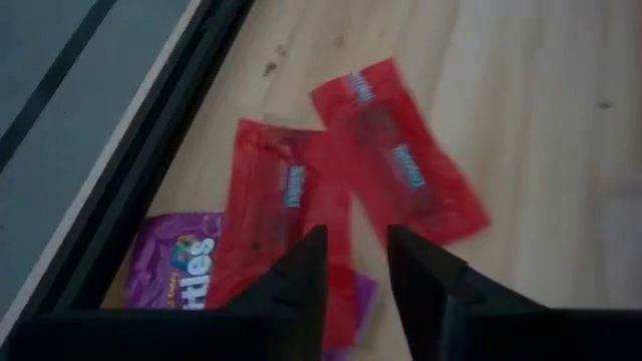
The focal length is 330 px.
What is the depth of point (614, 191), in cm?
17.5
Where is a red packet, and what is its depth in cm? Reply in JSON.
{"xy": [404, 178], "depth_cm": 17.3}
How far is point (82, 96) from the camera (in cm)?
120.1
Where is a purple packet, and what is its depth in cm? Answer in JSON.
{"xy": [168, 280], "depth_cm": 15.1}
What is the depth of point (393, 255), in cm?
9.5
